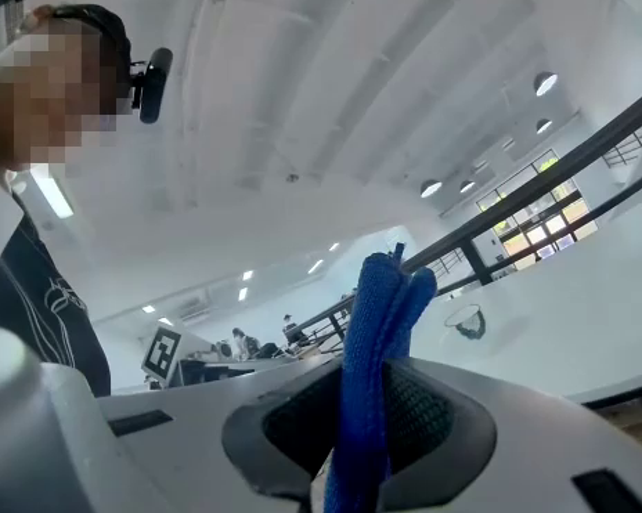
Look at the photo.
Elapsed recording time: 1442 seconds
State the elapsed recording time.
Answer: The elapsed recording time is 1442 seconds.
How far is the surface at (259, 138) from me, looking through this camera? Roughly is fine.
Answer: Around 10 feet.
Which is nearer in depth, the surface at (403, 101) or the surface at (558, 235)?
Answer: The surface at (558, 235).
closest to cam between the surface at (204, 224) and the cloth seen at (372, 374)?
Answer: The cloth seen at (372, 374).
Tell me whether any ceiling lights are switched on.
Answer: Yes, several ceiling lights are on.
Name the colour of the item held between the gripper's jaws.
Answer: The item in the gripper is blue.
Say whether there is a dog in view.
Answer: No, there's no dog.
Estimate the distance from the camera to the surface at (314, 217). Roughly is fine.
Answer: Around 15 feet.
